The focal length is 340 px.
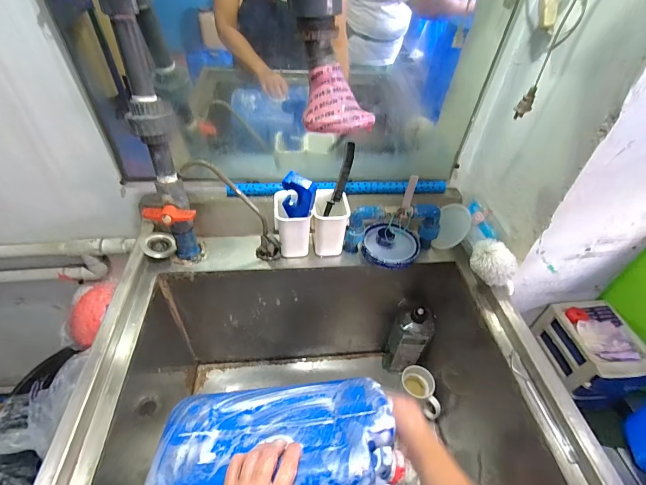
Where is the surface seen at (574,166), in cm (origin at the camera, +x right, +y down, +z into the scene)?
(37.4, -11.3, 51.2)

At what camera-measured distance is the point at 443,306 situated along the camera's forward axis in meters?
0.774

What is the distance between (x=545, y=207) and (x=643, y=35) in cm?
24.9

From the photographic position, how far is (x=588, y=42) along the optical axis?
48.2cm

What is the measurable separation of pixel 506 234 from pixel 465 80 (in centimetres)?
37.4

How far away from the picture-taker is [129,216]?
2.607 ft

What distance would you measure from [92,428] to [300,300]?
57.6cm

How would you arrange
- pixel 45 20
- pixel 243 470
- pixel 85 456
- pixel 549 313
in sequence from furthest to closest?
pixel 549 313
pixel 45 20
pixel 85 456
pixel 243 470

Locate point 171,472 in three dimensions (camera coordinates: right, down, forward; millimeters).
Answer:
(-180, 275, 412)

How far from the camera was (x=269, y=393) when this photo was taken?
20.84 inches

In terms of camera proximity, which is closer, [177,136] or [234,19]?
[177,136]

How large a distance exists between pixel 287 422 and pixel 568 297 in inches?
25.57

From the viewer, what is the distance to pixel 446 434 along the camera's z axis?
832mm

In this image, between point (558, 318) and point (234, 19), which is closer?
point (558, 318)

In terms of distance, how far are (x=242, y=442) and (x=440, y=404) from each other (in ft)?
1.856

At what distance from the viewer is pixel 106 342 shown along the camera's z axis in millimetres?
537

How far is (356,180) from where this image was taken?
76.4 cm

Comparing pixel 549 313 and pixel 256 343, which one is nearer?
pixel 549 313

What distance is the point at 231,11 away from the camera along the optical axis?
111.5cm

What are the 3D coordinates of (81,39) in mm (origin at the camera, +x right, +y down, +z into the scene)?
(-1115, -936, 1590)

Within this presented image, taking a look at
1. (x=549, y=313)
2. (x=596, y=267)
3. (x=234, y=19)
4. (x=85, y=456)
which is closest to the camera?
(x=85, y=456)

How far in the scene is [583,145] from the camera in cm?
49.8

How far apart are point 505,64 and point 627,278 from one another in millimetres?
519
